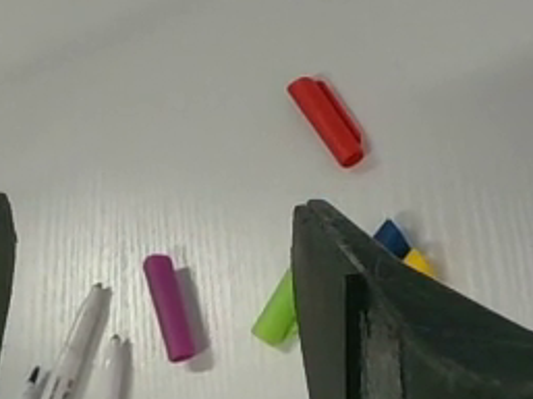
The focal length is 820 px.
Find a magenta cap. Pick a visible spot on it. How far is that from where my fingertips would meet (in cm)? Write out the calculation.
Where the fingertips would meet: at (166, 209), depth: about 14.9 cm
Magenta cap: at (171, 304), depth: about 31.8 cm
Forward = object depth - fingertip depth = 31.8 - 14.9 = 16.9 cm
Right of the fingertips: about -0.2 cm
Down from the fingertips: about 5.6 cm
Total distance = sqrt(forward^2 + right^2 + down^2) = sqrt(16.9^2 + (-0.2)^2 + 5.6^2) = 17.8 cm
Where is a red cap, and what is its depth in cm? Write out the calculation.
Location: (330, 121)
Edge pixels: (300, 76), (360, 161)
Size in the image = sqrt((360 - 300)^2 + (161 - 76)^2) = 104 px
Actual size: about 4.3 cm
Distance = focal length * actual size / size in the image = 820 * 4.3 / 104 = 33.9 cm
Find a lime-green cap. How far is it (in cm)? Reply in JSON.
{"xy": [276, 325], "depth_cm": 30.0}
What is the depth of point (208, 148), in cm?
35.0
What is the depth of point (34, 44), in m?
0.420
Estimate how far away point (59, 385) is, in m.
0.329
